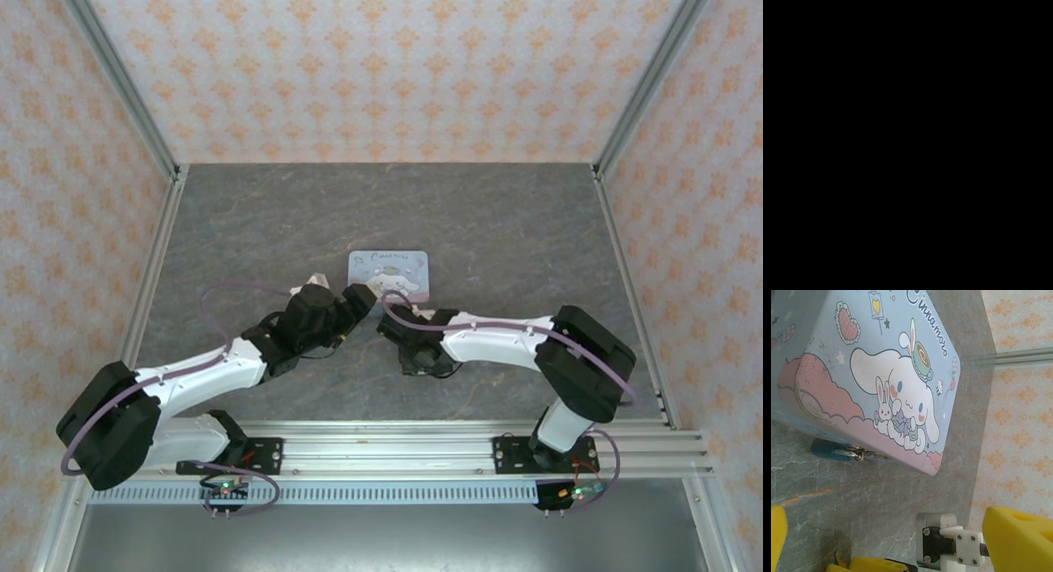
Determine the vertical component, in the gripper camera image, of the pastel-blue cartoon tin seen at <873, 355>'s offset from the gripper's pointing line. (in m) -> 0.053 up
How far sideways must you move the gripper to be aligned with the pastel-blue cartoon tin seen at <873, 355>? (in m) -> 0.007 to the left
Current distance from fingertips to the small teal padlock seen at <828, 450>? (in m) Just the number. -> 0.100
Say the depth of the pastel-blue cartoon tin seen at <873, 355>. (in m) Just the number. -> 0.133
